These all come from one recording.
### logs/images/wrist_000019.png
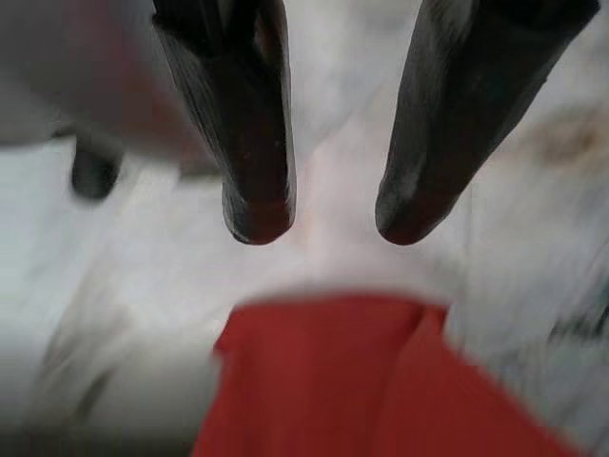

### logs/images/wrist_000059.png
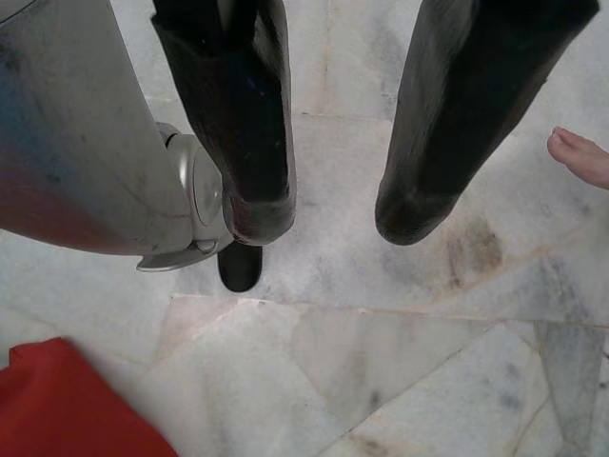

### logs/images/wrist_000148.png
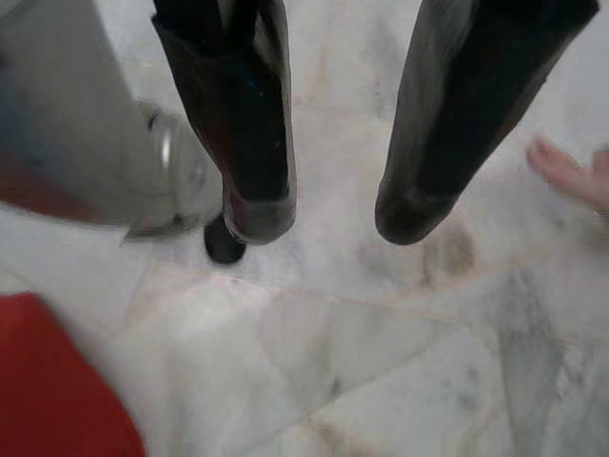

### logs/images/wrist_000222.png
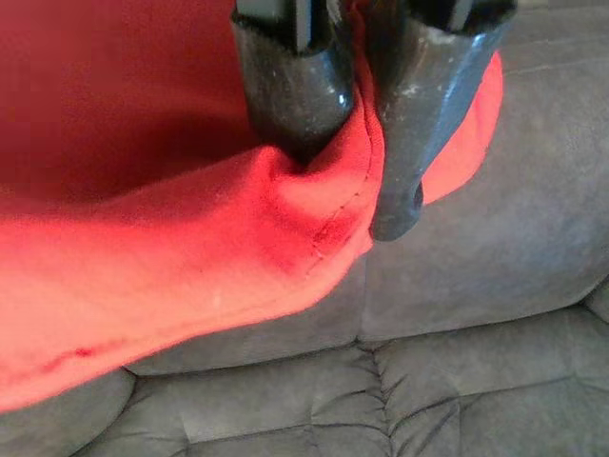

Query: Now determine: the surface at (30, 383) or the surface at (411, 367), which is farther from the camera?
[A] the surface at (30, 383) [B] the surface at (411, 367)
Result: B
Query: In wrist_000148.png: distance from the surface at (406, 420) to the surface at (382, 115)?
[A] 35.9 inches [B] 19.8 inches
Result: B
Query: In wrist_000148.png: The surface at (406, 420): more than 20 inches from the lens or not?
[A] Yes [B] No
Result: A
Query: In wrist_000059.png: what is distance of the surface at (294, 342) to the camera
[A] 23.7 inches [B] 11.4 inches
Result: A
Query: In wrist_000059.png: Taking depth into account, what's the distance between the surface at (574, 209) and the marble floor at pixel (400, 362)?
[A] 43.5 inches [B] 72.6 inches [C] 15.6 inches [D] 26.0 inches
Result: C
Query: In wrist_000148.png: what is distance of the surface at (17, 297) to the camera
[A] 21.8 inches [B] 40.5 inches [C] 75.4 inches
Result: A
